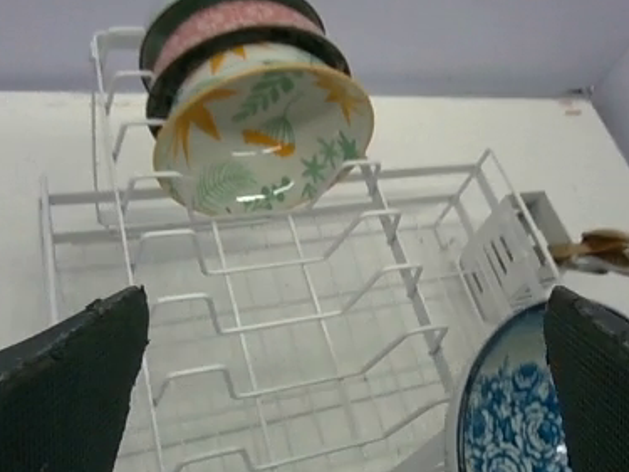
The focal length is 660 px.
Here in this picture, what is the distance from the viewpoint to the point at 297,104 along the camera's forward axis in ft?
1.30

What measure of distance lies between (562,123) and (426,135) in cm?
22.9

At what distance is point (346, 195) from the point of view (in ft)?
2.35

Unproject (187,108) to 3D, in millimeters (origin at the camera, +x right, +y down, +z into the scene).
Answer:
(-66, -67, 349)

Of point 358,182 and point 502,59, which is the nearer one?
point 358,182

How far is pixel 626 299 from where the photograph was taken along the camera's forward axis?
0.74 m

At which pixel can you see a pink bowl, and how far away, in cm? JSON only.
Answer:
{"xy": [232, 22], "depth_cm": 33.4}

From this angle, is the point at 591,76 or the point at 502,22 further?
the point at 591,76

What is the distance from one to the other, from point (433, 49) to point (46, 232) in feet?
1.71

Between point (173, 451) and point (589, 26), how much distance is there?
0.74 metres

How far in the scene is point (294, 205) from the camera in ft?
1.34

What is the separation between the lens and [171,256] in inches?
24.79

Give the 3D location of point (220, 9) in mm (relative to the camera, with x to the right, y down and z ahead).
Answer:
(-49, -119, 348)

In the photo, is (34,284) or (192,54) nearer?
(192,54)

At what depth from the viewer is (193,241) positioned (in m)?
0.64

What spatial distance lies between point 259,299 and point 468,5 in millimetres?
435

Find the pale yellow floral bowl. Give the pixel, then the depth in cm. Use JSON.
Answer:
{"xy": [262, 140], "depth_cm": 41.0}

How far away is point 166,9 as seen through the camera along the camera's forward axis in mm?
358

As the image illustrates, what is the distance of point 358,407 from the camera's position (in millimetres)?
586
